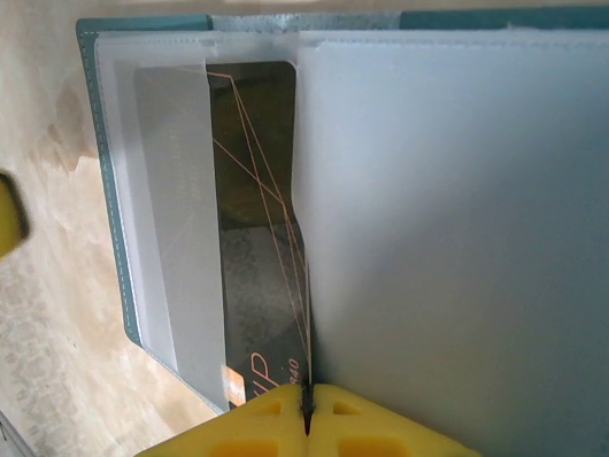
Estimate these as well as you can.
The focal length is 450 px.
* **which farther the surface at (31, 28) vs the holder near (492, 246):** the surface at (31, 28)
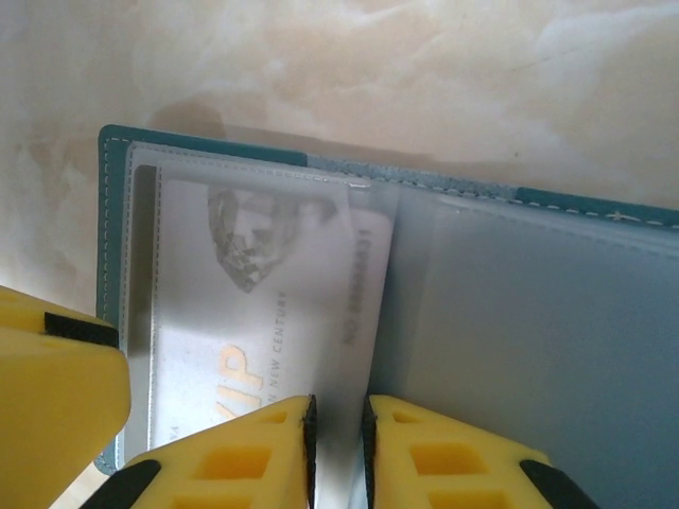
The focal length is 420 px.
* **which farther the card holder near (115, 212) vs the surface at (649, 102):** the card holder near (115, 212)
